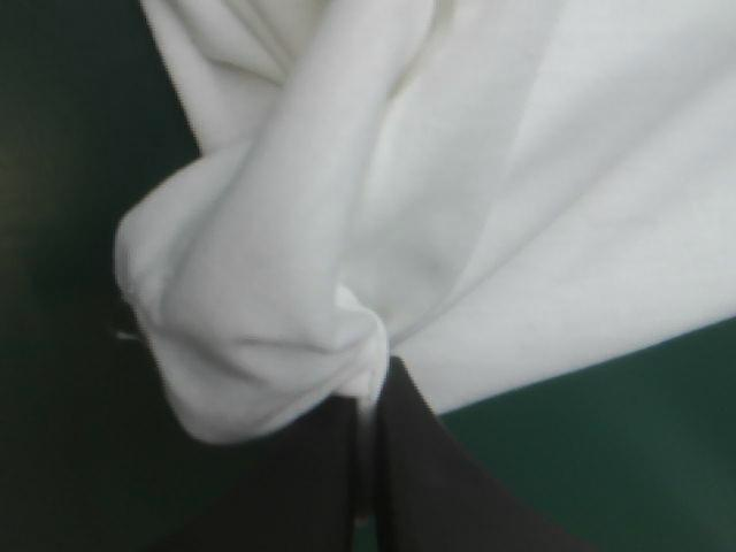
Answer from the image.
Question: Of the spot at (543, 142) and the spot at (336, 401), which one is farther from the camera? Return JSON.
Answer: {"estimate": "spot at (543, 142)"}

